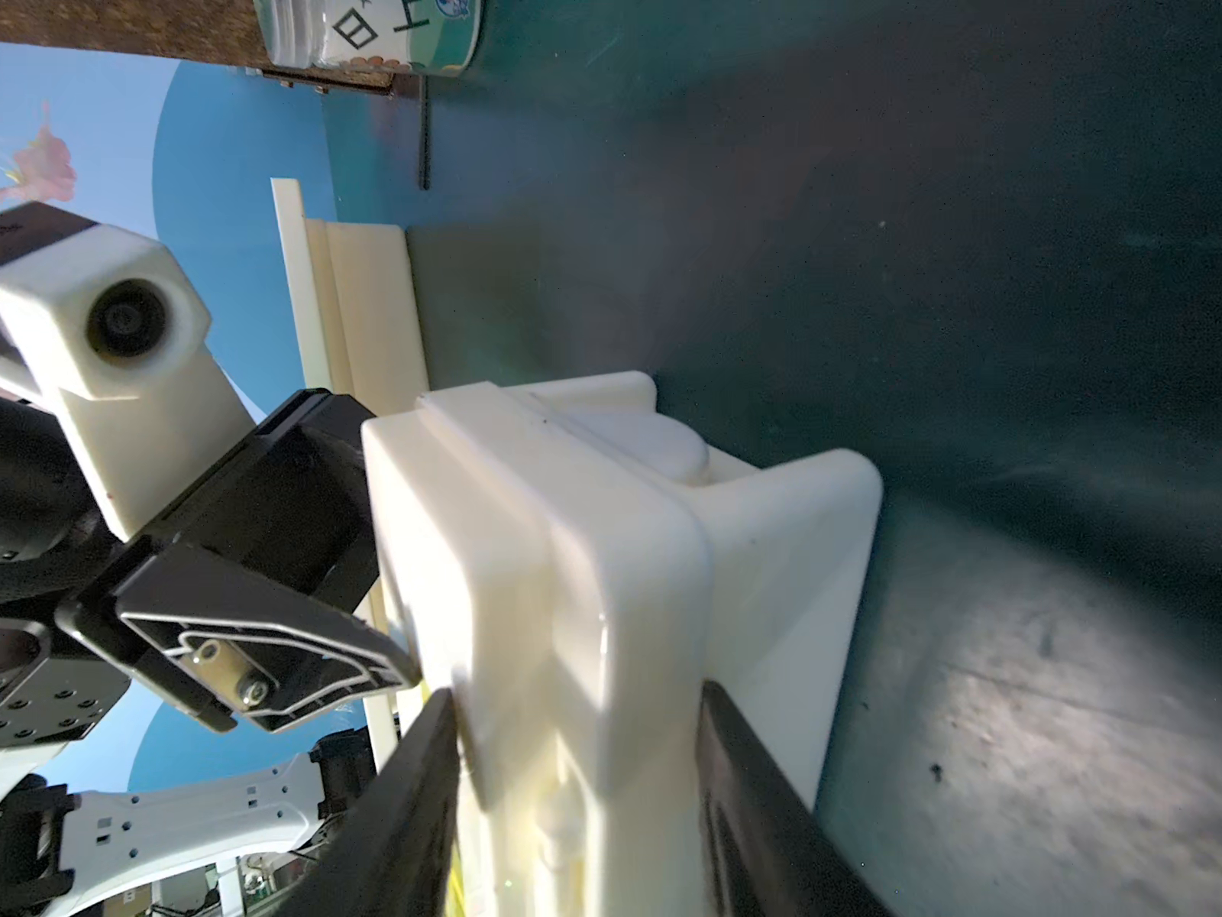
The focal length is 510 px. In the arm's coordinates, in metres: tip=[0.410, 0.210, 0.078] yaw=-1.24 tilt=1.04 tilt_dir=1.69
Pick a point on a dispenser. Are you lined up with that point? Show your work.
Dispenser: pixel (584, 554)
Where the gripper would land if lowered straight down: (567, 731)
Error right in the image ≈ 0.005 m
Error up in the image ≈ 0.037 m
Image right, in the arm's axes = (cos(yaw), sin(yaw)) = (cos(-1.24), sin(-1.24)) = (0.325, -0.946)
Image up, in the arm's axes = (-sin(yaw), cos(yaw)) = (0.946, 0.325)
Move = error right × image right + error up × image up = 0.005 × (0.325, -0.946) + 0.037 × (0.946, 0.325) = (0.037, 0.007) m
New position = tip + move = (0.410, 0.210) + (0.037, 0.007) = (0.447, 0.217) m
Distance to move = √(0.037² + 0.007²) = 0.038 m
Lined up (within 0.02 m)? 0.038 ≥ 0.02, so no
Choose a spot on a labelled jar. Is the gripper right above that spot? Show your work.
Labelled jar: pixel (371, 31)
Where the gripper would land if lowered straight down: (567, 731)
Error right in the image ≈ -0.202 m
Error up in the image ≈ 0.172 m
Image right, in the arm's axes = (cos(yaw), sin(yaw)) = (cos(-1.24), sin(-1.24)) = (0.325, -0.946)
Image up, in the arm's axes = (-sin(yaw), cos(yaw)) = (0.946, 0.325)
Move = error right × image right + error up × image up = -0.202 × (0.325, -0.946) + 0.172 × (0.946, 0.325) = (0.097, 0.247) m
New position = tip + move = (0.410, 0.210) + (0.097, 0.247) = (0.507, 0.457) m
Distance to move = √(0.097² + 0.247²) = 0.265 m
Lined up (within 0.02 m)? 0.265 ≥ 0.02, so no
